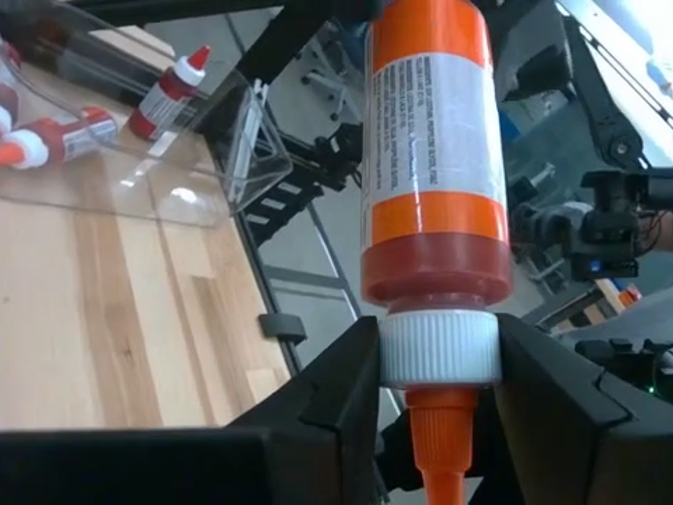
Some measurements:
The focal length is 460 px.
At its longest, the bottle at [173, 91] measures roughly 4.8 in.
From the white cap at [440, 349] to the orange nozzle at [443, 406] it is 0.5 in.
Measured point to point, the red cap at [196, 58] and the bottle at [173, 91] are 1.7 in apart.
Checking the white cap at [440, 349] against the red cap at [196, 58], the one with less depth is the white cap.
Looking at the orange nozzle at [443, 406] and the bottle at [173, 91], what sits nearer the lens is the orange nozzle.
